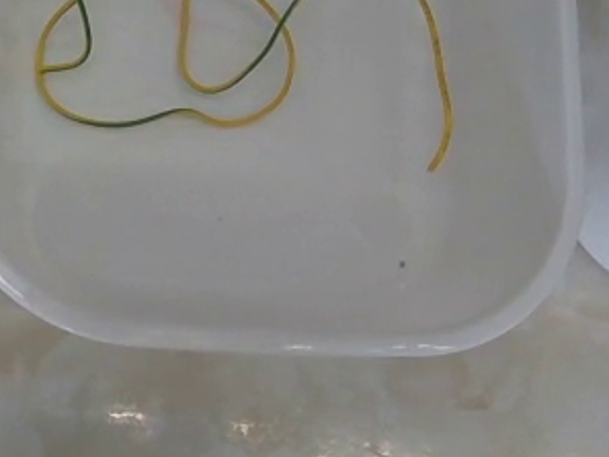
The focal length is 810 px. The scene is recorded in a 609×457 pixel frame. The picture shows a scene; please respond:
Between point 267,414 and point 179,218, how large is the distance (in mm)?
65

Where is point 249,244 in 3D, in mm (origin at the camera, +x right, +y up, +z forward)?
(-18, -5, 254)

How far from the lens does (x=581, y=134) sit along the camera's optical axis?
0.219m

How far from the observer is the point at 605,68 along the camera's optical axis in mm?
230

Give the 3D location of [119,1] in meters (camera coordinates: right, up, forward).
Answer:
(-0.059, 0.073, 0.250)

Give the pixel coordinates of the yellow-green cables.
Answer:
[185, 23]

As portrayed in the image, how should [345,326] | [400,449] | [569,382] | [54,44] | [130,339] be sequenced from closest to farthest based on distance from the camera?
1. [130,339]
2. [345,326]
3. [54,44]
4. [400,449]
5. [569,382]

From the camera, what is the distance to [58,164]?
238 millimetres

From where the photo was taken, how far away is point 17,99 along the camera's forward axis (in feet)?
0.775

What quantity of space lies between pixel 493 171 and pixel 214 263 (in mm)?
90

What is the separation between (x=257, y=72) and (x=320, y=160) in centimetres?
3.6

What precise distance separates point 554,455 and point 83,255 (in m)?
0.166

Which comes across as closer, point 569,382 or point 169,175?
point 169,175

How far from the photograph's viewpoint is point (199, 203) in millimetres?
251

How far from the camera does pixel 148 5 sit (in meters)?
0.253

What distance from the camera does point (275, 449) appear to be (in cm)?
25.0

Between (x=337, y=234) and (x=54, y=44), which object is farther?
(x=337, y=234)

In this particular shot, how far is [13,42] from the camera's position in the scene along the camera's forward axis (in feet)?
0.778
